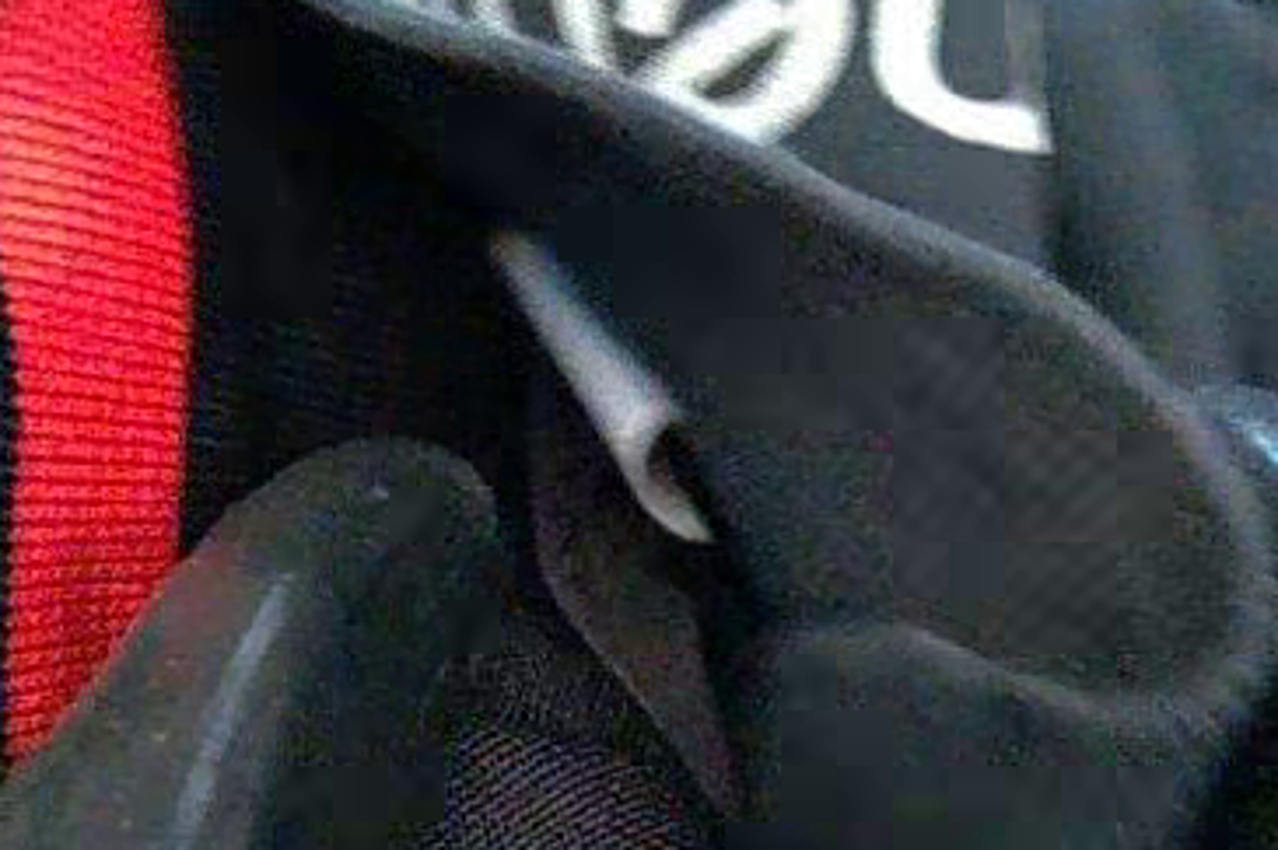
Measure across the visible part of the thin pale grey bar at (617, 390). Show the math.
Actual size ≈ 2.6 cm
Opposite edges: (525, 236), (709, 542)
Size in the image = √((709 - 525)² + (542 - 236)²) = 357 px
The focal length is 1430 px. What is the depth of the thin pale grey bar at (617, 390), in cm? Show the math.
Depth = focal length · actual size / size in the image = 1430 · 2.6 / 357 = 10.4 cm
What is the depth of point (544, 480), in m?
0.117
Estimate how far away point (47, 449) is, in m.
0.088
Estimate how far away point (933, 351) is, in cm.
8.2
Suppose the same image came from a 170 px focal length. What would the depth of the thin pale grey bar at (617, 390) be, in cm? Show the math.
Depth = focal length · actual size / size in the image = 170 · 2.6 / 357 = 1.2 cm
